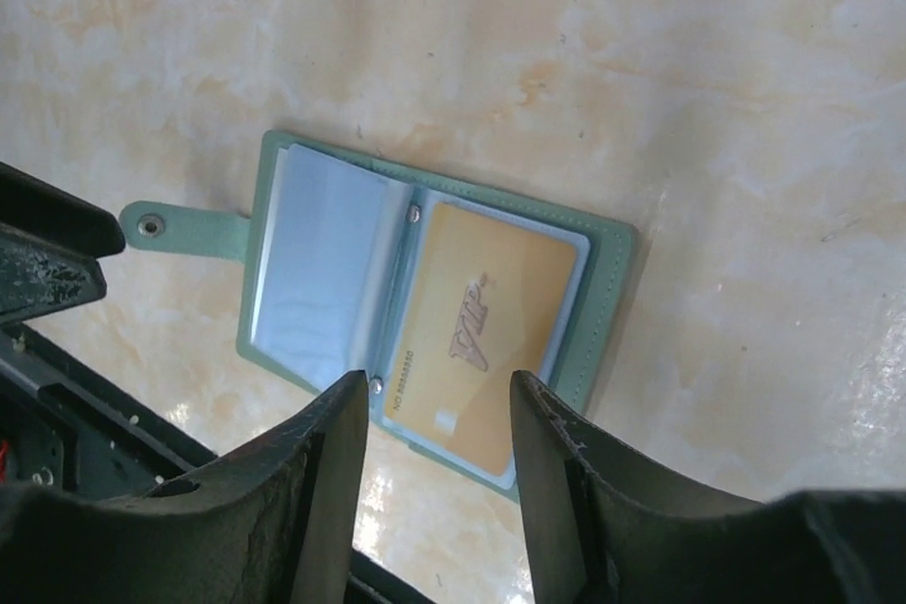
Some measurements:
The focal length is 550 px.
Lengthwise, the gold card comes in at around 3.4 in.
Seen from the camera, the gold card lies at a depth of 7.3 in.
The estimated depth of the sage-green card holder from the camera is 8.3 in.
